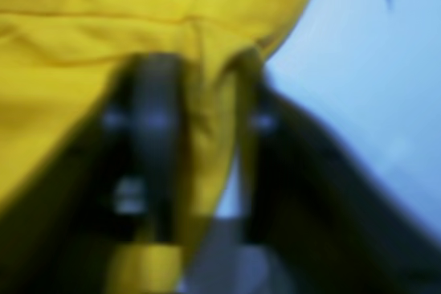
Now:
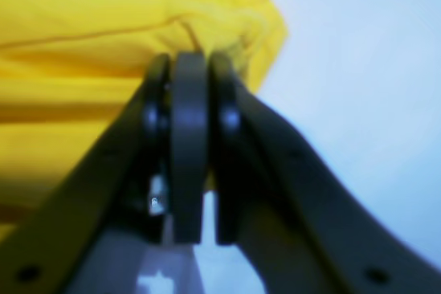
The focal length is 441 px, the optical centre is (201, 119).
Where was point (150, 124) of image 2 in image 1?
on the gripper
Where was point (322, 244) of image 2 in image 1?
on the gripper
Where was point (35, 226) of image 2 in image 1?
on the gripper
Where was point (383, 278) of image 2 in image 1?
on the gripper
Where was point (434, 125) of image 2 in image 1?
out of view
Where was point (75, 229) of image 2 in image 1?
on the gripper
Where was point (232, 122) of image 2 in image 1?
on the gripper
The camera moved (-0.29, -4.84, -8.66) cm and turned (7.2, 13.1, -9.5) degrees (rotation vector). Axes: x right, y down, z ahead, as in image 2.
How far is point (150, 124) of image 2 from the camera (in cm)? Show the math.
Match in image 1: it moves with the camera, so can't triangulate
Estimated depth ≈ 9.1 cm
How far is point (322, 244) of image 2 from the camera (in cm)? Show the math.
Match in image 1: it moves with the camera, so can't triangulate
Estimated depth ≈ 6.0 cm
